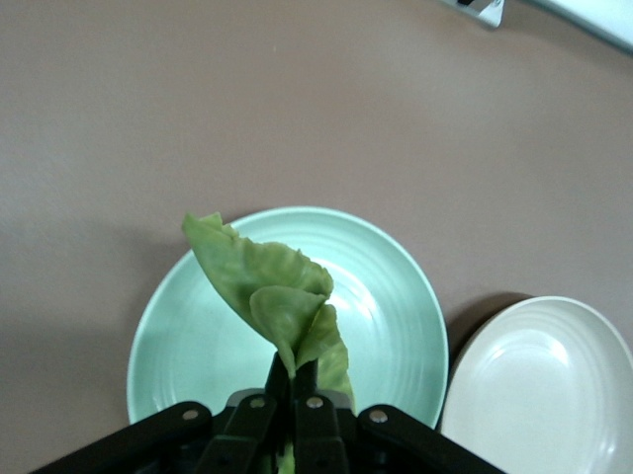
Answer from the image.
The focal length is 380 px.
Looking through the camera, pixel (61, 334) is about 9 in away.
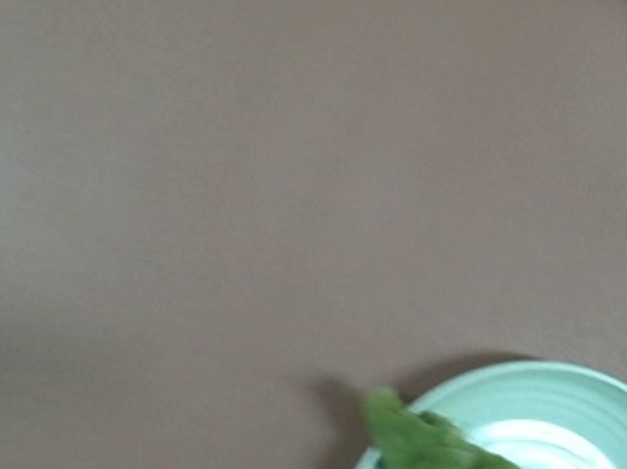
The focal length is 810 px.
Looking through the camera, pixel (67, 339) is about 15 in away.
